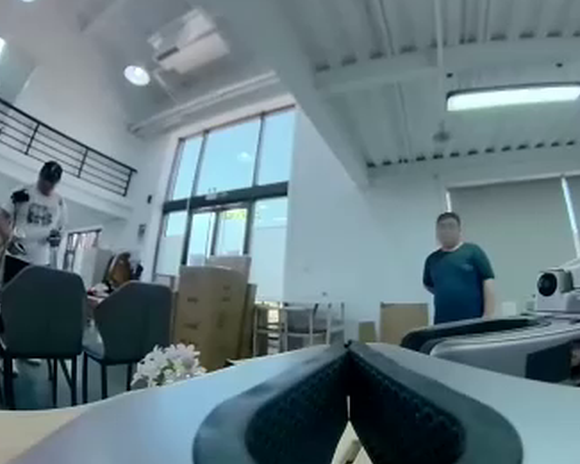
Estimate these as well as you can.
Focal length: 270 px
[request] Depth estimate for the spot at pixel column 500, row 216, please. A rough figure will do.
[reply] 323 centimeters
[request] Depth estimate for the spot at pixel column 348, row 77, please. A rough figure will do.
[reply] 205 centimeters
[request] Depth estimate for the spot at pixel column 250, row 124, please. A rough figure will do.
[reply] 544 centimeters
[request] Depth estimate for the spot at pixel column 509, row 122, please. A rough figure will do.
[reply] 249 centimeters
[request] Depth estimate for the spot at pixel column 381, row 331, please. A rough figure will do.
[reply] 349 centimeters
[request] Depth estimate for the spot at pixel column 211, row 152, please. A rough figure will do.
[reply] 570 centimeters
